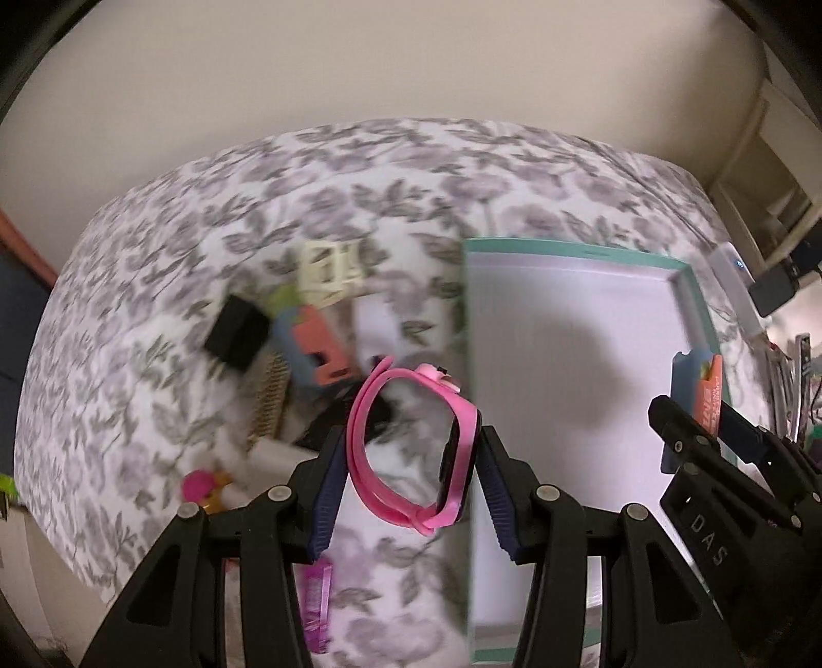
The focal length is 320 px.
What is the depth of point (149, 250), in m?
0.303
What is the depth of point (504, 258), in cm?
23.2
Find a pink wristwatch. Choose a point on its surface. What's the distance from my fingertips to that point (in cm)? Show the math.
Where the fingertips would meet: pixel (409, 435), depth ≈ 13.1 cm
Pink wristwatch: pixel (384, 502), depth ≈ 11.0 cm
Ahead = object depth − fingertip depth = 11.0 − 13.1 = -2.1 cm
Right of the fingertips ≈ -1.0 cm
Down from the fingertips ≈ 2.2 cm
Straight-line distance = √(ahead² + right² + down²) = √((-2.1)² + (-1.0)² + 2.2²) = 3.2 cm
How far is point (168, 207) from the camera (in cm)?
33.6
